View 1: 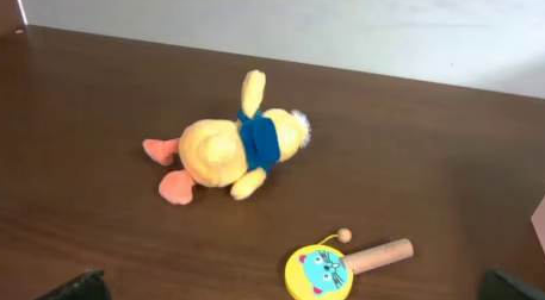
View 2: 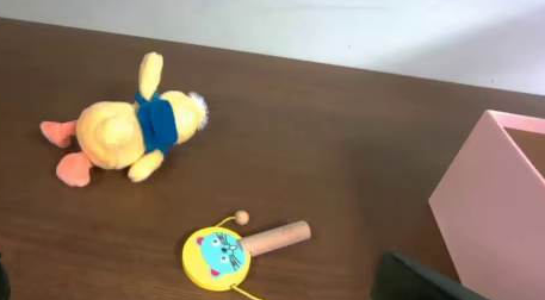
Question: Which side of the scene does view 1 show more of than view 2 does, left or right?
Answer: left

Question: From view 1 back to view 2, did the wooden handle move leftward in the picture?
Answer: yes

